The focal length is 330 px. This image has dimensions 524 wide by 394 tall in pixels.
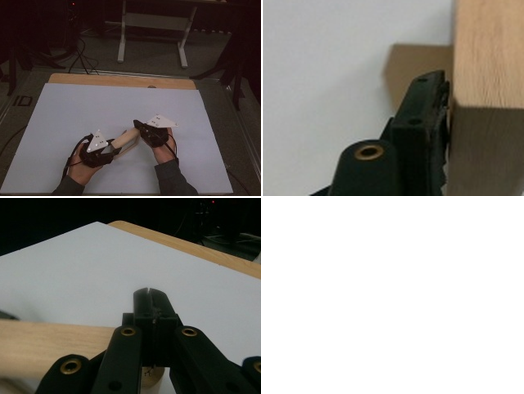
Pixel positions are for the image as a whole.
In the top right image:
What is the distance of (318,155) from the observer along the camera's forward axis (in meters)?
0.22

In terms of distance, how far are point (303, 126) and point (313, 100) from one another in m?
0.02

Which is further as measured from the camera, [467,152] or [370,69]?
[370,69]

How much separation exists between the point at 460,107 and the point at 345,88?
0.18 m

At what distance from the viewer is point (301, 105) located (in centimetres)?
24.3

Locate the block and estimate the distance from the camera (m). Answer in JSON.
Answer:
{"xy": [502, 58], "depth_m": 0.075}

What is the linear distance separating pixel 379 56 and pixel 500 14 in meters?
0.18

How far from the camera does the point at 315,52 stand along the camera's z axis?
274 millimetres

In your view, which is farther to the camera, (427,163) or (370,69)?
(370,69)

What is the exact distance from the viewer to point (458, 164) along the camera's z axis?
0.287ft

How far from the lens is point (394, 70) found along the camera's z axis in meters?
0.23

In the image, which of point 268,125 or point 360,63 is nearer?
point 268,125

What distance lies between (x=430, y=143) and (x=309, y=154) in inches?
6.22

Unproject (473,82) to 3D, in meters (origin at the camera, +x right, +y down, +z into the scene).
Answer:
(0.018, -0.003, 0.072)

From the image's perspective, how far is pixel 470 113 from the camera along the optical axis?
0.07m

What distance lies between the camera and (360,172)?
66 millimetres

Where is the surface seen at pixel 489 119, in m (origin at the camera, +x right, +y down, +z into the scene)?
(0.021, 0.005, 0.071)

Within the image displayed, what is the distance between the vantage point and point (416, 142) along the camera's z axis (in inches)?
2.77
